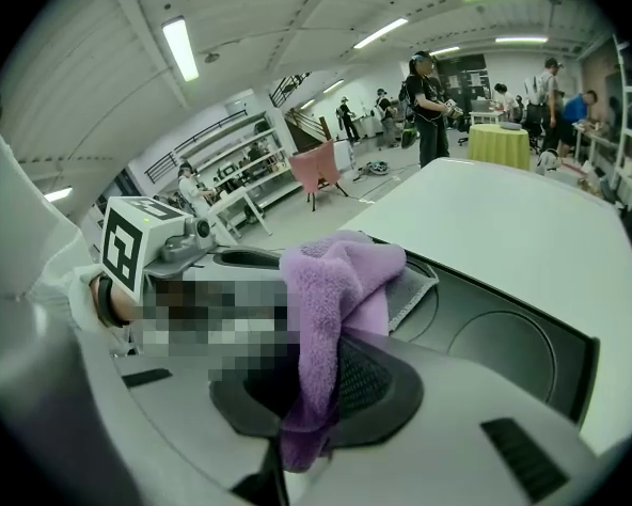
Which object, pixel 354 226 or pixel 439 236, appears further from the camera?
pixel 354 226

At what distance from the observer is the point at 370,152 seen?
3.86 meters

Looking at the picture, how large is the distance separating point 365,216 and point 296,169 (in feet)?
6.71

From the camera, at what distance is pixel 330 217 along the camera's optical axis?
7.085ft

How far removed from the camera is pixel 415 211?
0.31 m

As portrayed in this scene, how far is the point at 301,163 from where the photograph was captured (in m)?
1.95

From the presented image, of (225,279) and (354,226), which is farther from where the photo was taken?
(354,226)

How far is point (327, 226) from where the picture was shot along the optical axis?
202.5cm

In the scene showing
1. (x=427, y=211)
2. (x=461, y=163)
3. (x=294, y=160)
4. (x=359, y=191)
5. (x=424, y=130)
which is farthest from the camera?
(x=359, y=191)

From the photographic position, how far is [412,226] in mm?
281

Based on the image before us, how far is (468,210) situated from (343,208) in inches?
79.66

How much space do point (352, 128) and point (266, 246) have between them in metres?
5.13

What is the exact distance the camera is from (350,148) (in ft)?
10.30

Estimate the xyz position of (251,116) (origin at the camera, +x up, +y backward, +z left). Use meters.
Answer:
(2.608, -2.418, 1.275)

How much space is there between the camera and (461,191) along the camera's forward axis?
0.944ft

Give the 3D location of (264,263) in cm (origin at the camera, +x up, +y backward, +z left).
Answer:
(-1.1, -17.4, 5.7)

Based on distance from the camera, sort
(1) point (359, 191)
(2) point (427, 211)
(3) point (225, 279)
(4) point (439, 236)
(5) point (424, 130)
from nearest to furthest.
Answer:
(3) point (225, 279) < (4) point (439, 236) < (2) point (427, 211) < (5) point (424, 130) < (1) point (359, 191)

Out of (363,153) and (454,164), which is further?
(363,153)

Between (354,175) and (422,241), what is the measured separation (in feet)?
10.46

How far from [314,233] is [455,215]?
5.938 ft

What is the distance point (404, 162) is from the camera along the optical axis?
260.3 centimetres

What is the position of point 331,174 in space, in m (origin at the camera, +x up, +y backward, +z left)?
(1.121, -2.143, -0.216)

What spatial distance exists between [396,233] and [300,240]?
1.78 metres
